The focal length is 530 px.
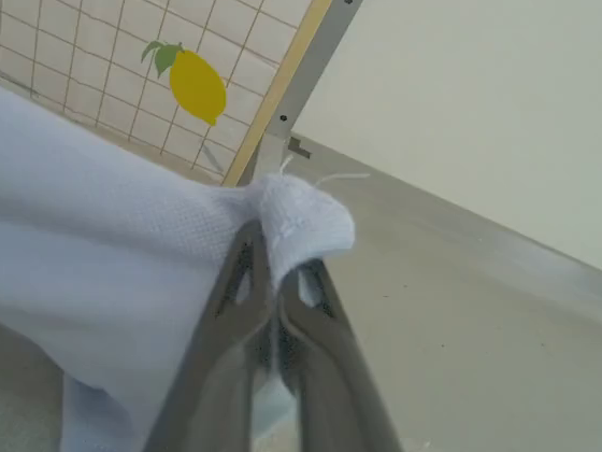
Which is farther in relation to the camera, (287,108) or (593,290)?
(593,290)

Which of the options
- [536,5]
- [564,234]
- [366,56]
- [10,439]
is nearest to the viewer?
[10,439]

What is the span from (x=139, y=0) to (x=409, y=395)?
63.6 centimetres

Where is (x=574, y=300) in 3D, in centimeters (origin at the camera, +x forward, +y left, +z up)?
(110.5, -53.5, -14.5)

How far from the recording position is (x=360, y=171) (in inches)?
38.99

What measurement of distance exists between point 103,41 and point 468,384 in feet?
2.344

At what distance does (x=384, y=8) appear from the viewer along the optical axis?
0.740 meters

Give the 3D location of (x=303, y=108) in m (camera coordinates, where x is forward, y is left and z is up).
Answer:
(0.840, -0.005, 0.187)

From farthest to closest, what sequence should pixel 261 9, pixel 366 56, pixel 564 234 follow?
pixel 564 234 → pixel 366 56 → pixel 261 9

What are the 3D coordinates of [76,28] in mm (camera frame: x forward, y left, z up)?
(617, 274, 242)

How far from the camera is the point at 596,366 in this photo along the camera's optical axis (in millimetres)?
1002

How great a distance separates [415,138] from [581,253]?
1.294ft

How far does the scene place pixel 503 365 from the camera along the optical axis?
0.906m

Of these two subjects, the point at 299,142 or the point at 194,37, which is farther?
the point at 299,142

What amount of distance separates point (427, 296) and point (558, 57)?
1.337ft

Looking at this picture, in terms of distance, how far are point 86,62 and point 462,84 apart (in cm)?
54.0

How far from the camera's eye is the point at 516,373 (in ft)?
2.974

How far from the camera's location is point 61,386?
0.228 metres

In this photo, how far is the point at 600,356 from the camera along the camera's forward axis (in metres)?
1.028

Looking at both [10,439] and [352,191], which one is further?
[352,191]

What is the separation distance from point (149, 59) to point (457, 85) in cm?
45.5

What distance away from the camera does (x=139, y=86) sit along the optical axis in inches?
26.21

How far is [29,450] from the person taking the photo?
0.672 ft
